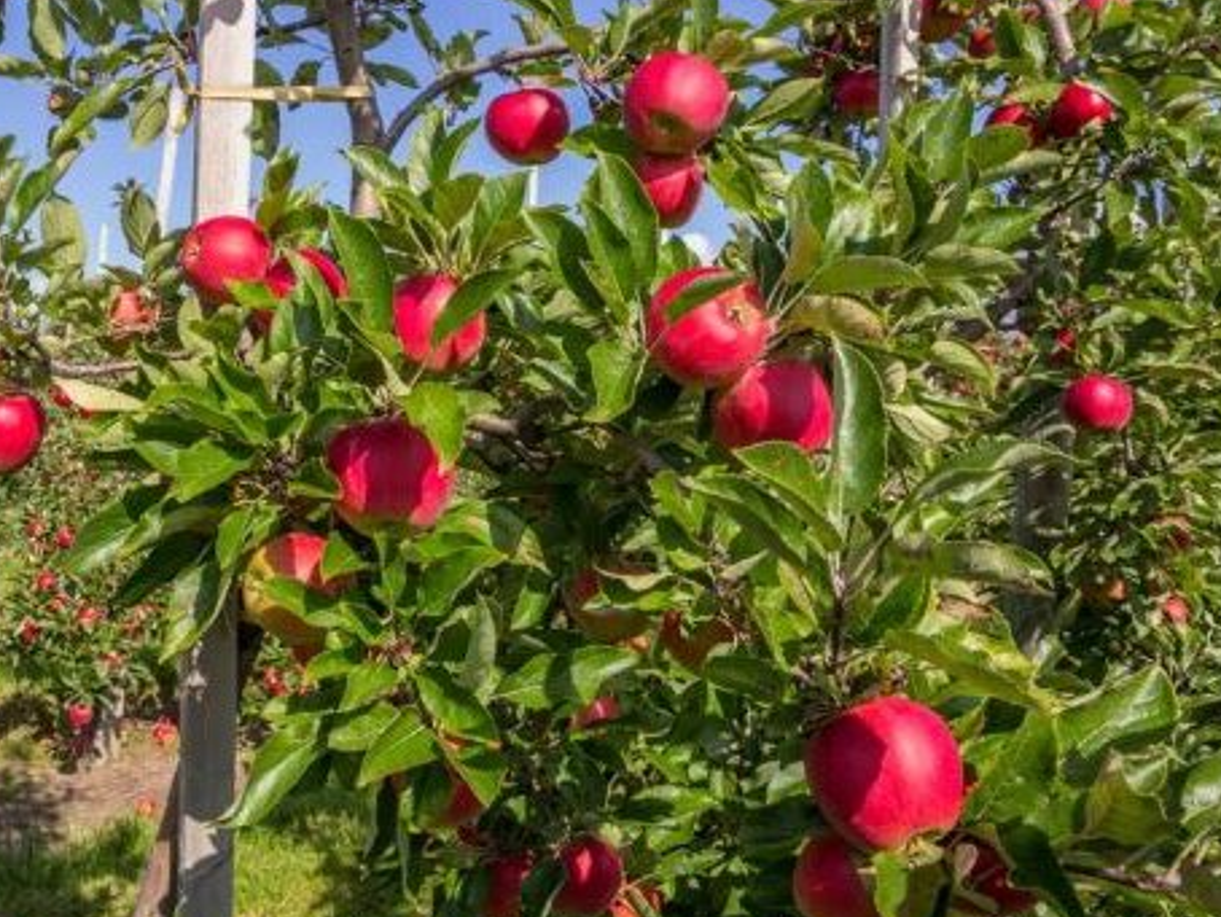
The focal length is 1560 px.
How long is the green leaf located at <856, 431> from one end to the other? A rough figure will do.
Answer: about 84 mm
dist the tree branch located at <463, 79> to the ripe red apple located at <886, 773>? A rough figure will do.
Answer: about 733 mm
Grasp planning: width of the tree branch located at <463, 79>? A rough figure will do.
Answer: about 13 mm
